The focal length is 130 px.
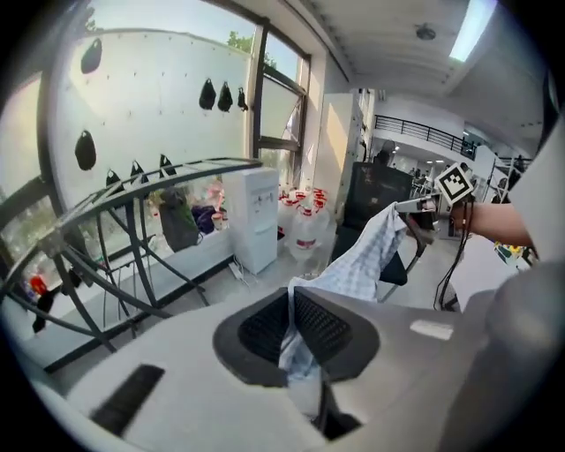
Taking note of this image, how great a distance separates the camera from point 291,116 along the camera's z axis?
159.8 centimetres

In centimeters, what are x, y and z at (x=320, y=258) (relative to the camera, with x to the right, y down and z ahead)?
(35.7, 37.2, 133.3)

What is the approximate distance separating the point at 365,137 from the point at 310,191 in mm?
5610

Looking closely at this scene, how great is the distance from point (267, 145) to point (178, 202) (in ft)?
3.692

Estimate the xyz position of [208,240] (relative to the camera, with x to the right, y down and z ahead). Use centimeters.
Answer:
(-58.9, 13.8, 93.0)

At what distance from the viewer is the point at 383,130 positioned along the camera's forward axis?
15.595ft

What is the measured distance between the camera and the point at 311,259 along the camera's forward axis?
4.284 ft

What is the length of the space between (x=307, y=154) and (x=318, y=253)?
56.59 inches

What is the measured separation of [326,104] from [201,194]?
1.902m

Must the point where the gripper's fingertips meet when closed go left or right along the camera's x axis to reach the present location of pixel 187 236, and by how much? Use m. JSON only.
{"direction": "left", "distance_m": 0.693}

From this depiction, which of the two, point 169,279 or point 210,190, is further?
point 210,190

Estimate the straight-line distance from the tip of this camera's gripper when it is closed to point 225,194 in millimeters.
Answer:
940

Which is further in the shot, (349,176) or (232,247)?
(349,176)

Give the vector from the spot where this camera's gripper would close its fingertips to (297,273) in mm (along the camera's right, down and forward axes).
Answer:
(103, 406, 1044)

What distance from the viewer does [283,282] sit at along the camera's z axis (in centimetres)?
105.8

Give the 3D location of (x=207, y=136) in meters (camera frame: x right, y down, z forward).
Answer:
(-0.666, -0.732, 0.913)

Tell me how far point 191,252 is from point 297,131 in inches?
78.34

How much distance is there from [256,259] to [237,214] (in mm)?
389

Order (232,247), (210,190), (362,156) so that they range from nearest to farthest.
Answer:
(232,247) → (210,190) → (362,156)

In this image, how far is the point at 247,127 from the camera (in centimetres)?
114.9

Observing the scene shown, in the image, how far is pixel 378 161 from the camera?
3263 millimetres

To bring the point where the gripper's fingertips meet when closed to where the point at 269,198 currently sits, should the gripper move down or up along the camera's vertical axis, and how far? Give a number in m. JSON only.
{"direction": "up", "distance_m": 0.225}

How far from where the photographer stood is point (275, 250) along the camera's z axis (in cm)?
123.0

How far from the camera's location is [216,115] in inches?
34.73

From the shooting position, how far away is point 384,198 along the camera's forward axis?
83.6 cm

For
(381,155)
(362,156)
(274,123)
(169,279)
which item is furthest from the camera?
(381,155)

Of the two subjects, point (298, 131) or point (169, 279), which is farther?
point (298, 131)
